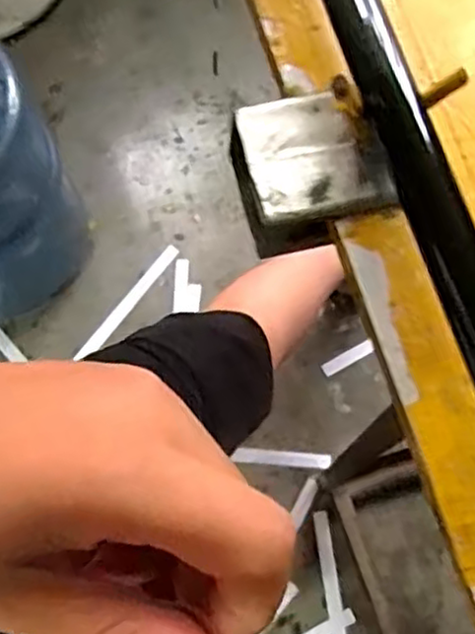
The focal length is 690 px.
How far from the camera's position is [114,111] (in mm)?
1141

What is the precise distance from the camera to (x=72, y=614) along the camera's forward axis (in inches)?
6.18

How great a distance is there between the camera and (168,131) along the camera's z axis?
1.134m

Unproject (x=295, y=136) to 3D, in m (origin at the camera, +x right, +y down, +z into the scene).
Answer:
(0.025, -0.075, 0.294)

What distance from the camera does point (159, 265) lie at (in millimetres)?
1062

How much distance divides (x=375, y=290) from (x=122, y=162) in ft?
2.980

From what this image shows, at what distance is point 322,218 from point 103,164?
897mm

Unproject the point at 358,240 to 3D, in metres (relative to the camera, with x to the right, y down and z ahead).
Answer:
(0.051, -0.031, 0.285)

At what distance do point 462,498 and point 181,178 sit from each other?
915mm

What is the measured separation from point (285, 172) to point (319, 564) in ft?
2.424

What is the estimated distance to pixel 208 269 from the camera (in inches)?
41.32

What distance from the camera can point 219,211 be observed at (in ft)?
3.544

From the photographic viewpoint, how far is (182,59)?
45.13 inches

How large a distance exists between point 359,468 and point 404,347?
0.665 m

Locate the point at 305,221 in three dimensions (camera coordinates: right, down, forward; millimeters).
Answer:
(29, -39, 288)

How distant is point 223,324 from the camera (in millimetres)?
665

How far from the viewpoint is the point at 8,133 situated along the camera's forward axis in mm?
761
